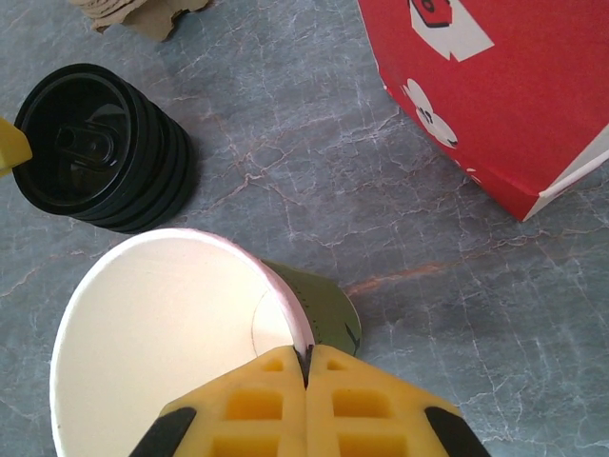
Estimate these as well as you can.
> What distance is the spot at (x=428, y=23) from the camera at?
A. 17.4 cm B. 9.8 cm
B. 9.8 cm
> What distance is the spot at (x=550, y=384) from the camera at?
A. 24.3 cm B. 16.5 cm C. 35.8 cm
B. 16.5 cm
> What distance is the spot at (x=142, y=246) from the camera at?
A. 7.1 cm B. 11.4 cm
B. 11.4 cm
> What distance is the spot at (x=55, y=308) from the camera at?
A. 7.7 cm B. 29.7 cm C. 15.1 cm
B. 29.7 cm
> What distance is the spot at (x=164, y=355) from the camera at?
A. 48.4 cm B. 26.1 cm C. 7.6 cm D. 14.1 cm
D. 14.1 cm
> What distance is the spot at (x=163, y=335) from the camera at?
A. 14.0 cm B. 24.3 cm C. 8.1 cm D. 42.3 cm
A. 14.0 cm
